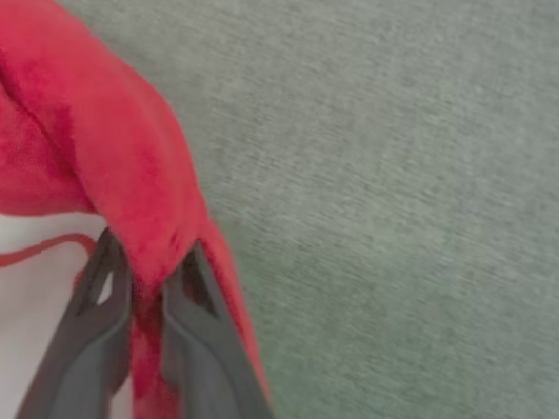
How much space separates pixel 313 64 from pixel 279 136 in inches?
1.01

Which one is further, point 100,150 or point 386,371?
point 386,371

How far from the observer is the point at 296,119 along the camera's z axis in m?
0.155

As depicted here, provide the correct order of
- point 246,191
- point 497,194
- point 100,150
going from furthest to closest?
point 497,194 > point 246,191 > point 100,150

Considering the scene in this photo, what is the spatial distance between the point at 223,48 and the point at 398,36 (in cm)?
5.5

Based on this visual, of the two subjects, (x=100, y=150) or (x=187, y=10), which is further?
(x=187, y=10)

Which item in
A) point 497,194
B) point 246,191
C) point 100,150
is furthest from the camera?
point 497,194

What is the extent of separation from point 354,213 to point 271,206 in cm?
2.3

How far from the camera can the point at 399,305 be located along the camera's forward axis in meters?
0.153

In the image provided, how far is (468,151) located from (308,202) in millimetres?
51

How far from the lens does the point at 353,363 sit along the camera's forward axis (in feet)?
0.481

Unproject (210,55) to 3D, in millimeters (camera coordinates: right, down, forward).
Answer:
(-20, -45, 152)

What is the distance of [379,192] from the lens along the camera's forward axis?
157mm

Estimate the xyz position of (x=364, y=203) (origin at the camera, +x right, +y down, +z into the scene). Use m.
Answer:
(0.022, -0.002, 0.155)

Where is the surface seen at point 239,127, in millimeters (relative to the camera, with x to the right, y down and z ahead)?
(-11, -23, 150)

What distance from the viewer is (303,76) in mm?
158

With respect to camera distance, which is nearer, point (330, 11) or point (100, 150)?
point (100, 150)

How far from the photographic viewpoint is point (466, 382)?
154 mm

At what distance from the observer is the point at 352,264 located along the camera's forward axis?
0.151 meters

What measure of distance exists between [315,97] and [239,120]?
0.078ft

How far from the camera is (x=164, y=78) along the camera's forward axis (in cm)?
14.6

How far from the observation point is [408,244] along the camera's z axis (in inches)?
6.17

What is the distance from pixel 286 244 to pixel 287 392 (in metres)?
0.036
